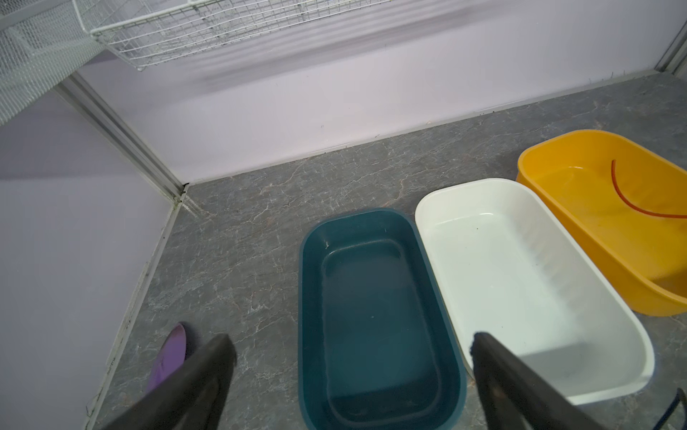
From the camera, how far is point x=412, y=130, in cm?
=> Around 56.0 cm.
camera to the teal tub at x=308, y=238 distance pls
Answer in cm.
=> I'd estimate 35.3 cm.
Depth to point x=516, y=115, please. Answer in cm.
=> Roughly 52.3 cm.
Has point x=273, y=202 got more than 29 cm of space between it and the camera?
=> yes
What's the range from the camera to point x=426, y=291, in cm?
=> It's 30.7 cm away.
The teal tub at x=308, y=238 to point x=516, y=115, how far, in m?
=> ~0.508 m
